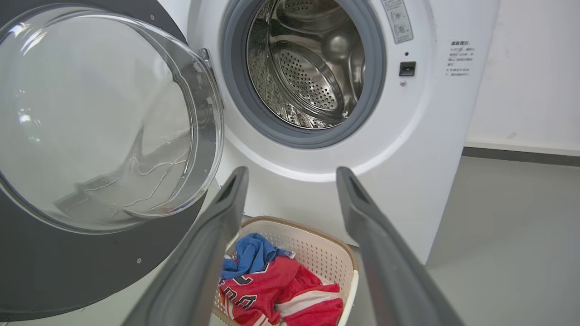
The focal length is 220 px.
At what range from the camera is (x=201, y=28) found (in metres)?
0.469

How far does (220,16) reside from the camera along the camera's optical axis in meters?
0.439

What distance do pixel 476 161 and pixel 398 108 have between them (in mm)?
746

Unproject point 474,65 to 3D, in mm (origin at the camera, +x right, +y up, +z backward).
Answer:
(253, 128, -293)

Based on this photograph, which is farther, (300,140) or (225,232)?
(300,140)

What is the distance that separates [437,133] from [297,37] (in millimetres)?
584

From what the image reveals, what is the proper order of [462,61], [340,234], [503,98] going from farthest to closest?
[503,98] > [340,234] > [462,61]

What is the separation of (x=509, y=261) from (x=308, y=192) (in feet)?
1.737

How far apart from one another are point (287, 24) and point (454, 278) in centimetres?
87.3

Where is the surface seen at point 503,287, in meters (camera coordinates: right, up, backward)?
(0.495, -0.292, -0.484)

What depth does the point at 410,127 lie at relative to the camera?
381 mm

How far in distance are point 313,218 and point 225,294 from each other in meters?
0.277

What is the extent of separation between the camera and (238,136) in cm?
59.0

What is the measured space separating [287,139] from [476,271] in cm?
56.2

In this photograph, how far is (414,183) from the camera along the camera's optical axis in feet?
1.397

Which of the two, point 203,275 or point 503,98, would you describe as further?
point 503,98

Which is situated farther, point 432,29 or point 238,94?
point 238,94

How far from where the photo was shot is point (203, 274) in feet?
0.212

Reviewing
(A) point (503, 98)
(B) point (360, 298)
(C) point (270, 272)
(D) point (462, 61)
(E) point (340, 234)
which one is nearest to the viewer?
(D) point (462, 61)

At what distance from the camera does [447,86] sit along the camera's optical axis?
31.8cm

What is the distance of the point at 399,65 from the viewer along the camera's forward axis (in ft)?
1.146

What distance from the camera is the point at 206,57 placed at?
19.60 inches

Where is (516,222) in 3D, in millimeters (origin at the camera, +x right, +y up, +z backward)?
(660, -179, -614)
